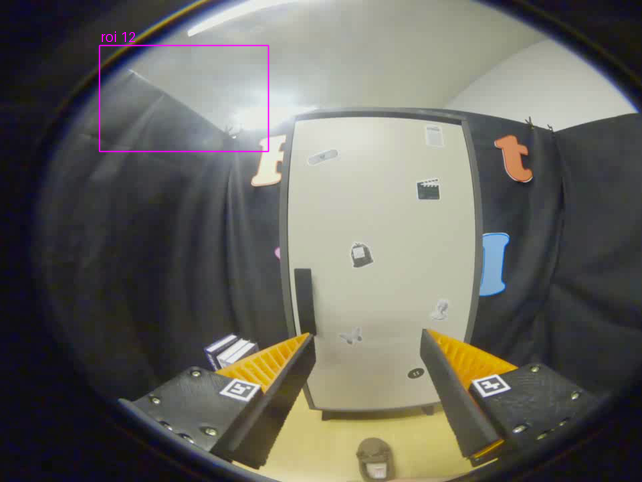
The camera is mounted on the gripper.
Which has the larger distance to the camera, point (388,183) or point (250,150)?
point (250,150)
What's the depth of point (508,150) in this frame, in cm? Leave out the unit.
59.3
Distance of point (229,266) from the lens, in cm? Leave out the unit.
107.6
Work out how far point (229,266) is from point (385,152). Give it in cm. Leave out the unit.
97.7
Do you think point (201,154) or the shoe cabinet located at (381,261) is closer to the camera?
shoe cabinet located at (381,261)
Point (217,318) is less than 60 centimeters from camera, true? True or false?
false
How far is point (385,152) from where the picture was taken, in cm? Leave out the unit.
38.7
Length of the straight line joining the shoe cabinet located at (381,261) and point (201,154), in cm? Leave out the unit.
102.0
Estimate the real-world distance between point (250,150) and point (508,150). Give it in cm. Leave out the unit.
128.3
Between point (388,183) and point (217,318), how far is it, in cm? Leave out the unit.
105.2
